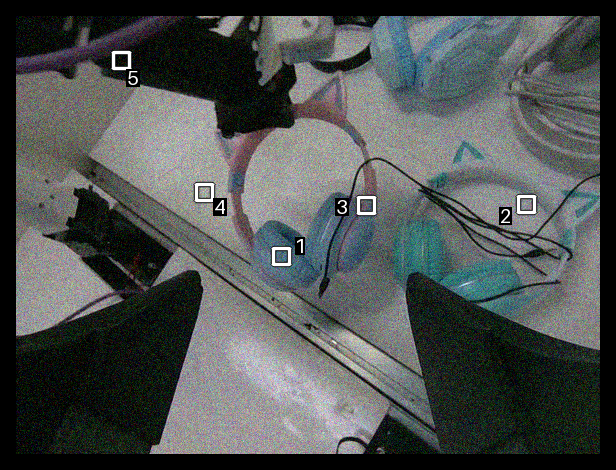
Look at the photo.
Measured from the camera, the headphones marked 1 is 35.5 cm away.
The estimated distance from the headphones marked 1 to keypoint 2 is 30.2 cm.
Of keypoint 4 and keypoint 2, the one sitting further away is keypoint 4.
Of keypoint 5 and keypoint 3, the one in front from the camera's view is keypoint 5.
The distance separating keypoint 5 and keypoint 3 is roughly 23.8 cm.
